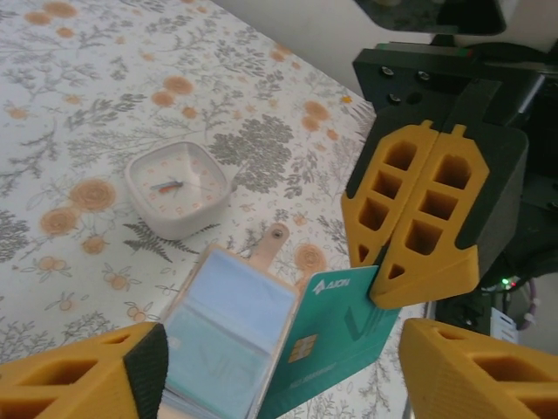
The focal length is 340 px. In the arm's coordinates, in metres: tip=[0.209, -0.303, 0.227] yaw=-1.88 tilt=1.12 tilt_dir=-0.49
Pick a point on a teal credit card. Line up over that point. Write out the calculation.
Teal credit card: pixel (336, 349)
Going straight down, the gripper lands at: (279, 340)
Gap right in the picture ~ 0.028 m
Gap up in the picture ~ 0.004 m
Picture right, in the arm's axes = (cos(yaw), sin(yaw)) = (cos(-1.88), sin(-1.88)) = (-0.304, -0.953)
Picture up, in the arm's axes = (-sin(yaw), cos(yaw)) = (0.953, -0.304)
Move = gap right * picture right + gap up * picture up = 0.028 * (-0.304, -0.953) + 0.004 * (0.953, -0.304) = (-0.005, -0.028) m
Target = tip + move = (0.209, -0.303) + (-0.005, -0.028) = (0.204, -0.331) m
Distance to move = sqrt((-0.005)**2 + (-0.028)**2) = 0.028 m
Lined up before moving (within 0.02 m)? 0.028 >= 0.02, so no
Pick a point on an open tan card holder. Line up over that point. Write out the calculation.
Open tan card holder: pixel (222, 335)
Going straight down, the gripper lands at: (279, 340)
Gap right in the picture ~ 0.022 m, after correcting for the viewing angle (in raw pixels, the point is left of the landing spot)
Gap up in the picture ~ 0.063 m
Picture right, in the arm's axes = (cos(yaw), sin(yaw)) = (cos(-1.88), sin(-1.88)) = (-0.304, -0.953)
Picture up, in the arm's axes = (-sin(yaw), cos(yaw)) = (0.953, -0.304)
Move = gap right * picture right + gap up * picture up = 0.022 * (-0.304, -0.953) + 0.063 * (0.953, -0.304) = (0.053, -0.040) m
Target = tip + move = (0.209, -0.303) + (0.053, -0.040) = (0.262, -0.343) m
Distance to move = sqrt(0.053**2 + (-0.040)**2) = 0.066 m
Lined up before moving (within 0.02 m)? 0.066 >= 0.02, so no
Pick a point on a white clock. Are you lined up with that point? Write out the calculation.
White clock: pixel (177, 188)
Going straight down, the gripper lands at: (279, 340)
Gap right in the picture ~ -0.040 m
Gap up in the picture ~ 0.194 m
Picture right, in the arm's axes = (cos(yaw), sin(yaw)) = (cos(-1.88), sin(-1.88)) = (-0.304, -0.953)
Picture up, in the arm's axes = (-sin(yaw), cos(yaw)) = (0.953, -0.304)
Move = gap right * picture right + gap up * picture up = -0.040 * (-0.304, -0.953) + 0.194 * (0.953, -0.304) = (0.197, -0.021) m
Target = tip + move = (0.209, -0.303) + (0.197, -0.021) = (0.406, -0.324) m
Distance to move = sqrt(0.197**2 + (-0.021)**2) = 0.198 m
Lined up (within 0.02 m)? 0.198 >= 0.02, so no
